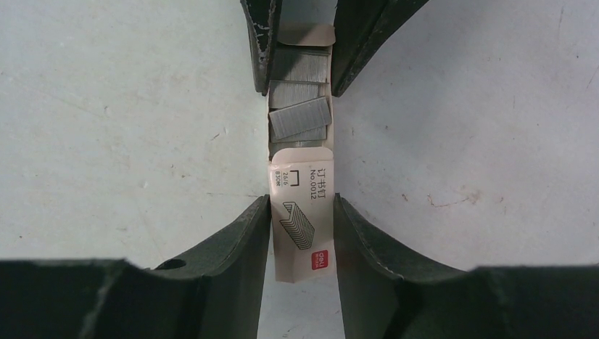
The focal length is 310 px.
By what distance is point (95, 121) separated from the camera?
126 mm

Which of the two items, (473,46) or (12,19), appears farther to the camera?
(473,46)

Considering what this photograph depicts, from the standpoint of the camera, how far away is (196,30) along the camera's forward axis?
0.430 feet

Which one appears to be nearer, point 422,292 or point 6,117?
point 422,292

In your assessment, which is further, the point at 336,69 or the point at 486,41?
the point at 486,41

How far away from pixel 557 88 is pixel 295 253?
0.20 m

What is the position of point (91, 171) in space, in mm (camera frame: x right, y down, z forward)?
(-86, 1, 129)

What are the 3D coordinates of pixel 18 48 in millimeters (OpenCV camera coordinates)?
(-103, -44, 115)

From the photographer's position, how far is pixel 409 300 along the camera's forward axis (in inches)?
1.83

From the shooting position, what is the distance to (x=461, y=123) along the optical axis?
181 millimetres

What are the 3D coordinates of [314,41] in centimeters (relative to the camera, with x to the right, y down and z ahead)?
(0.6, -5.3, 12.9)

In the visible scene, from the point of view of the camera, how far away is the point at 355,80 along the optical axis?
0.16 m

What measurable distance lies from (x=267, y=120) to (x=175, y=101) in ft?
0.13

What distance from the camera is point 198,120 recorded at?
0.452 feet

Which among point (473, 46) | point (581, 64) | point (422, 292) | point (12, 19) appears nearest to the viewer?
point (422, 292)

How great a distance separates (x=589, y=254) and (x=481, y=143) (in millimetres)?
152

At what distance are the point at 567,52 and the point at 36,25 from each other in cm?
28.1

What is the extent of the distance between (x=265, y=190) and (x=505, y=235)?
0.17 metres

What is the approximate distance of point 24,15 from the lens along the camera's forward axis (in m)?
0.11

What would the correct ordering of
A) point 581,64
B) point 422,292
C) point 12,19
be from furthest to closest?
point 581,64, point 12,19, point 422,292

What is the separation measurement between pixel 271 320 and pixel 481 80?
0.589 feet

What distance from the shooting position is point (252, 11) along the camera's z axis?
91 mm

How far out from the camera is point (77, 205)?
0.13 metres
